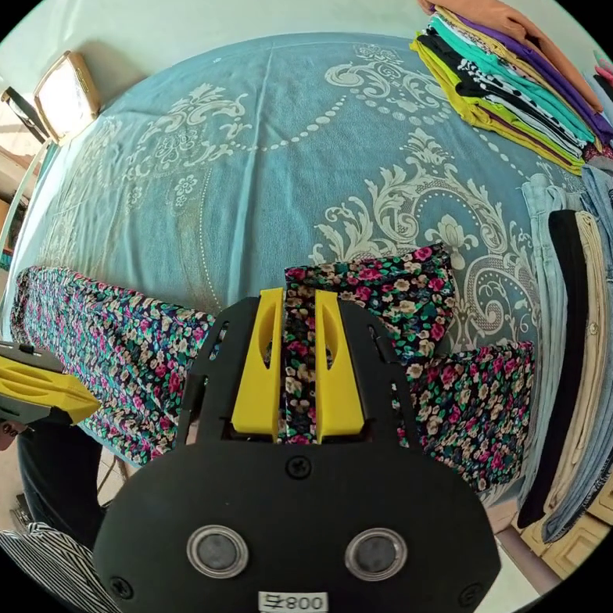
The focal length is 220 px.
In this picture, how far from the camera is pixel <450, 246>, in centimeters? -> 19.4 cm
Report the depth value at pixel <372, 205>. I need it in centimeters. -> 21.0 cm
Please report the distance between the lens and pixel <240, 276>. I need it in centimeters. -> 21.3 cm
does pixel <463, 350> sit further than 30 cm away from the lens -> no
